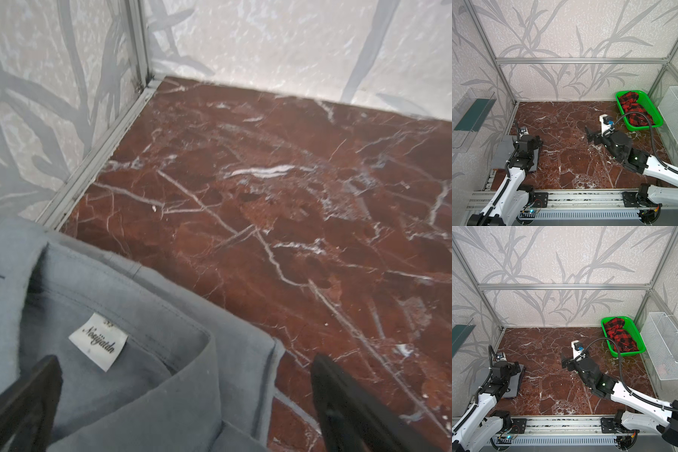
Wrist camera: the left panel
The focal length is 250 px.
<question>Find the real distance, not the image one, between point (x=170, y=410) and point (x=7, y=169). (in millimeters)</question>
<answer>321</answer>
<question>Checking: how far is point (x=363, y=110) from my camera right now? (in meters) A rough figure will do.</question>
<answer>0.46</answer>
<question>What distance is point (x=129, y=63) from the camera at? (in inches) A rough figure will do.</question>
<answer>19</answer>
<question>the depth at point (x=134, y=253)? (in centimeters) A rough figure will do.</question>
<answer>27</answer>
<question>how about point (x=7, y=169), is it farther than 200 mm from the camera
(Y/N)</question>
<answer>Y</answer>
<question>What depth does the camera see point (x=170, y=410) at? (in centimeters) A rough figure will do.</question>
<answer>14</answer>
